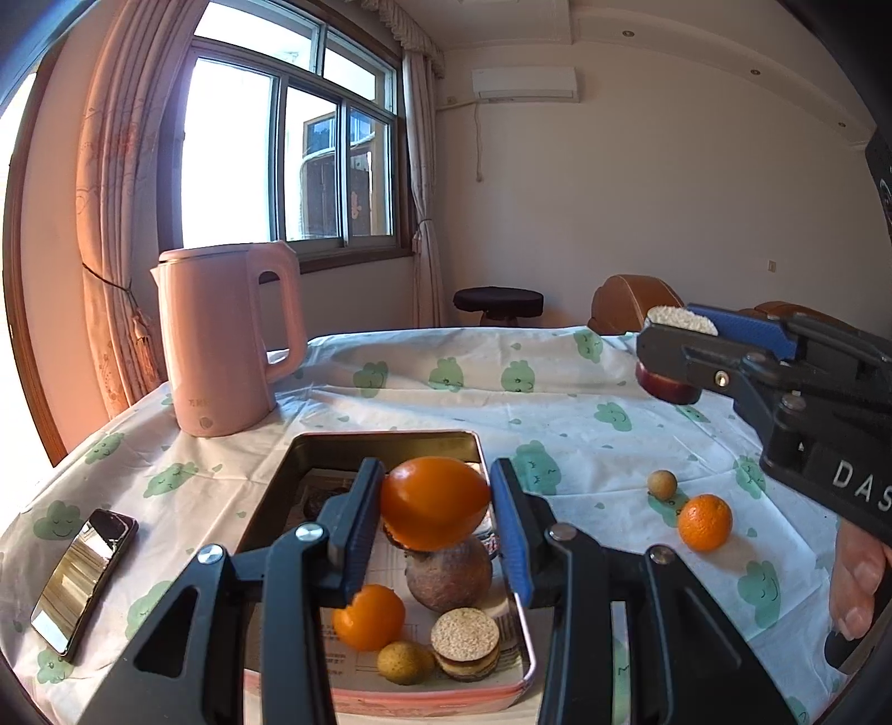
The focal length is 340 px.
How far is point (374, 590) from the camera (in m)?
0.148
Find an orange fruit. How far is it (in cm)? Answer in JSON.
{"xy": [369, 623], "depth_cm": 13.1}
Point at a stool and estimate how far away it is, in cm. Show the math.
Pixel: (500, 305)
Edge pixels: (454, 305), (543, 307)
Size in pixels = √((543 − 454)² + (307 − 305)²) = 89 px
True size ≈ 56.4 cm
Depth = focal length × true size ÷ size in pixels = 340 × 56.4 ÷ 89 = 215.5 cm
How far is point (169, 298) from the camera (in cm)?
27.3
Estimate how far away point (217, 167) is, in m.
0.901
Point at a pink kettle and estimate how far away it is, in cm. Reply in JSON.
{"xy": [221, 373], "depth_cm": 32.1}
